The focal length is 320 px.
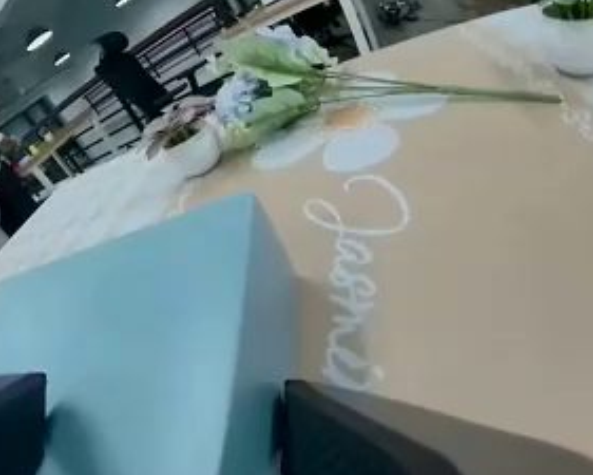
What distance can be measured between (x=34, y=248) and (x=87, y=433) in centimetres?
44.4

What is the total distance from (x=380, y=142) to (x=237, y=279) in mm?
191

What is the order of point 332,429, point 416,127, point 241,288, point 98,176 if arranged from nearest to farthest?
point 332,429 → point 241,288 → point 416,127 → point 98,176

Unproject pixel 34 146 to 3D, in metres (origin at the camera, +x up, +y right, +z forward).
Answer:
(0.915, -2.446, 2.292)

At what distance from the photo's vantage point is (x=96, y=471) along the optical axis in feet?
0.20

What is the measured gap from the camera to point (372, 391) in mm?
127

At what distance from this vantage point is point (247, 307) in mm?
93

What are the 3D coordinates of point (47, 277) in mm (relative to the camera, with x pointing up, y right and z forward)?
(-21, -112, 115)

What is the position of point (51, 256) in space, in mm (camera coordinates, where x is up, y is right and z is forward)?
(-28, -303, 321)

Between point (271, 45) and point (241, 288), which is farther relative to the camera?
point (271, 45)

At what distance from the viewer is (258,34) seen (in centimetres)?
27.8

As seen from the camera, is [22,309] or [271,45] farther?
[271,45]

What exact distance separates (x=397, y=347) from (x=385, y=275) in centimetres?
3.9

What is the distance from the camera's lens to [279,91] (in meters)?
0.28

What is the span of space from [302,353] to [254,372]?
65mm

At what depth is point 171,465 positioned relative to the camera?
0.200 ft

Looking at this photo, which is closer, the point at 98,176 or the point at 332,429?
the point at 332,429

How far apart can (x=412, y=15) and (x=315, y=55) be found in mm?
3538

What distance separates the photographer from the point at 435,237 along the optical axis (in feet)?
0.56

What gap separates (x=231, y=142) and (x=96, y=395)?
0.27 metres

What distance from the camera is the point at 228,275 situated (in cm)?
9.9

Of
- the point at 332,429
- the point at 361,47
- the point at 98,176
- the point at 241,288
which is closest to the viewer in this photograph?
the point at 332,429

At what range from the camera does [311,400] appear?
0.08m
